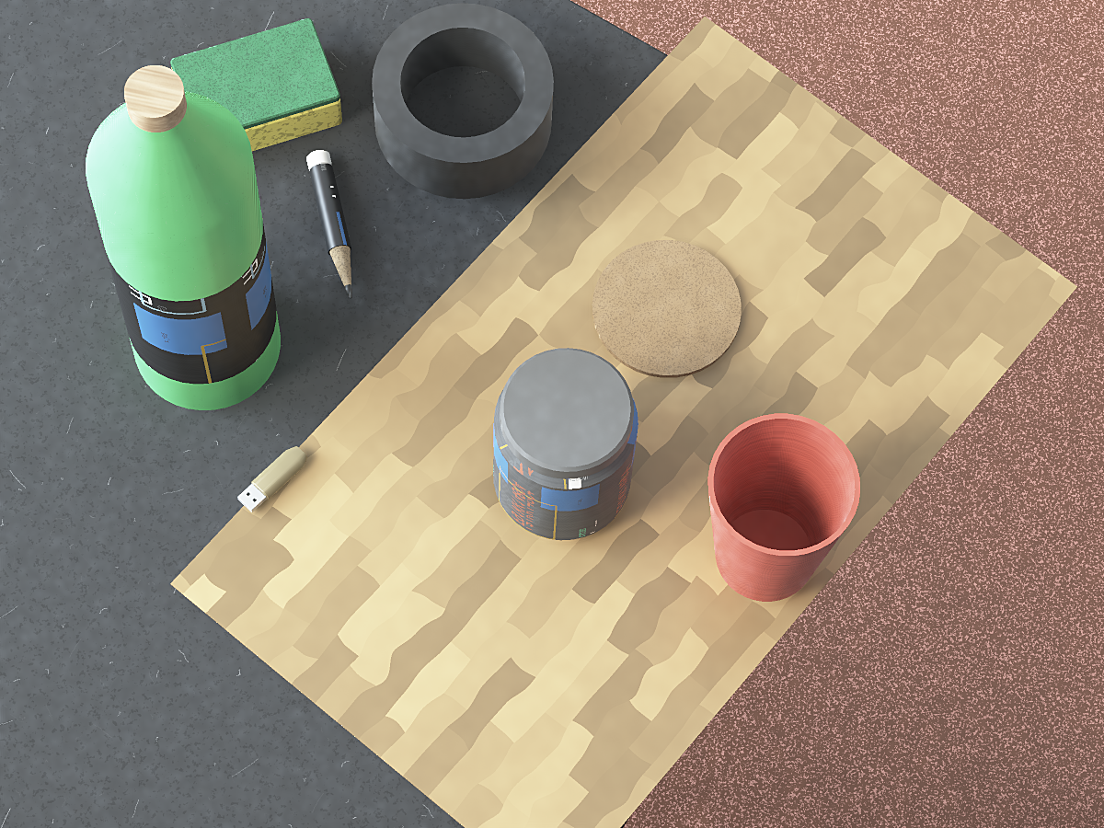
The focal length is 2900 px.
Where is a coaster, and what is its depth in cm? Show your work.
Position in the image: (666, 308)
Opposite edges: (592, 309), (741, 309)
Apparent size = 741 - 592 = 149 px
True size: about 9.0 cm
Depth = focal length * true size / apparent size = 2900 * 9.0 / 149 = 175.2 cm
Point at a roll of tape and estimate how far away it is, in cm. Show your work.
Position in the image: (455, 47)
Opposite edges: (373, 100), (552, 100)
Apparent size = 552 - 373 = 179 px
True size: about 10.8 cm
Depth = focal length * true size / apparent size = 2900 * 10.8 / 179 = 175.0 cm
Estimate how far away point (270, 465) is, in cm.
170.4
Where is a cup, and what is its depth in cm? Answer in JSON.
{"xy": [778, 502], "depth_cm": 169.7}
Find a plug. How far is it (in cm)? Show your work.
Position in the image: (273, 478)
Opposite edges: (243, 505), (302, 451)
Apparent size = sqrt((302 - 243)^2 + (505 - 451)^2) = 80 px
True size: about 4.6 cm
Depth = focal length * true size / apparent size = 2900 * 4.6 / 80 = 166.7 cm
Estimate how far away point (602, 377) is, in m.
1.622
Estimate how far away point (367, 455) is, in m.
1.718
